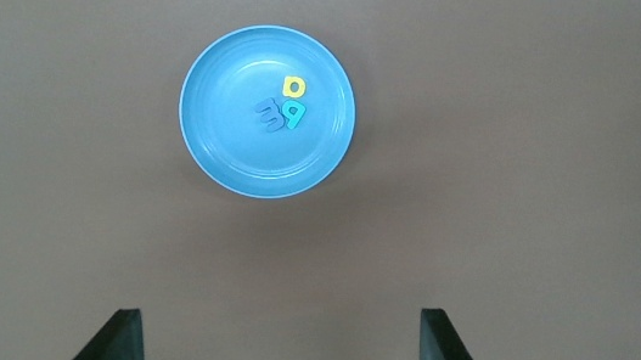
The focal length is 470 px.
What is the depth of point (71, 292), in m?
0.589
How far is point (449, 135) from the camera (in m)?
0.567
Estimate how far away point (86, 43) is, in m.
0.529
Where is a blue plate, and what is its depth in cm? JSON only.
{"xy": [266, 100], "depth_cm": 54.2}
